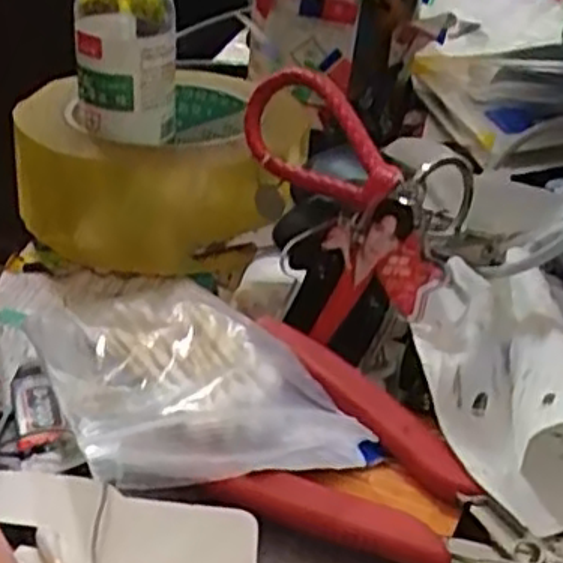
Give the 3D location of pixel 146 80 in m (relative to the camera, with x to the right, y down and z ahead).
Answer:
(-0.052, -0.078, 0.327)

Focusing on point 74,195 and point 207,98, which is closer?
point 74,195

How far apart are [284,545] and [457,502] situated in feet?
0.152

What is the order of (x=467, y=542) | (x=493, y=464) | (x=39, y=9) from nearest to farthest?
(x=467, y=542) → (x=493, y=464) → (x=39, y=9)

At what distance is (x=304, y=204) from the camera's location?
0.314 metres

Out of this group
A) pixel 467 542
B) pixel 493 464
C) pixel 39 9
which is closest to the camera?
pixel 467 542

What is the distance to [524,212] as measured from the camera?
32.9 cm

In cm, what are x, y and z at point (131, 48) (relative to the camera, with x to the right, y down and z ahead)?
(-5.8, -9.0, 32.7)

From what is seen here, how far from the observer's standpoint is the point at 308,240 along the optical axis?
0.283 metres

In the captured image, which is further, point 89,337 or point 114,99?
point 114,99

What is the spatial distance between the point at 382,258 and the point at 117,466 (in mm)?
114

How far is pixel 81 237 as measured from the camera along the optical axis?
341 millimetres

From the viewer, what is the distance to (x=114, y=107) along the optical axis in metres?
0.337

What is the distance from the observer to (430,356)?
0.245 meters

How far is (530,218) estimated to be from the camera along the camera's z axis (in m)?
0.328

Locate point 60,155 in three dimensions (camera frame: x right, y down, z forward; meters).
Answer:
(-0.086, -0.049, 0.328)

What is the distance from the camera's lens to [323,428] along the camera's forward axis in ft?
0.730

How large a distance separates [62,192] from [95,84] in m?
0.045

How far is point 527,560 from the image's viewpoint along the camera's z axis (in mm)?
205

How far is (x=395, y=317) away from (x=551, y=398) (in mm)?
49

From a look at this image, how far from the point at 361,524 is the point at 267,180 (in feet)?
0.495

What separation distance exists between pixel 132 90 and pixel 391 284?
0.132m

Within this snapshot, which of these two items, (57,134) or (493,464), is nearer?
(493,464)
